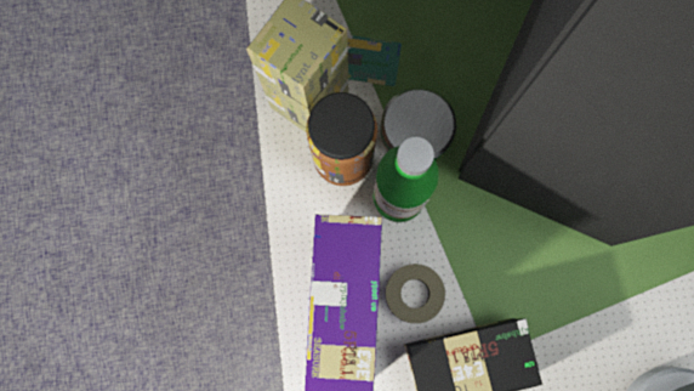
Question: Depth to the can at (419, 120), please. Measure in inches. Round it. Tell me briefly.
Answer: Estimated at 33 in.

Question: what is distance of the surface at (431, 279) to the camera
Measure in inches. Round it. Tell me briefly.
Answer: The camera is 32 in from the surface at (431, 279).

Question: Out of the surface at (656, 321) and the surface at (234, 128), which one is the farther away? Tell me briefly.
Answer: That would be the surface at (234, 128).

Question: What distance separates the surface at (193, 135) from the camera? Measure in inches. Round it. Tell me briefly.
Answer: About 66 in.

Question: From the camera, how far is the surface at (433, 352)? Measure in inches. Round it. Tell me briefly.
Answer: It's 30 in away.

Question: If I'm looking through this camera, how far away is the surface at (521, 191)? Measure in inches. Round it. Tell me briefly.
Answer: The depth is 31 in.

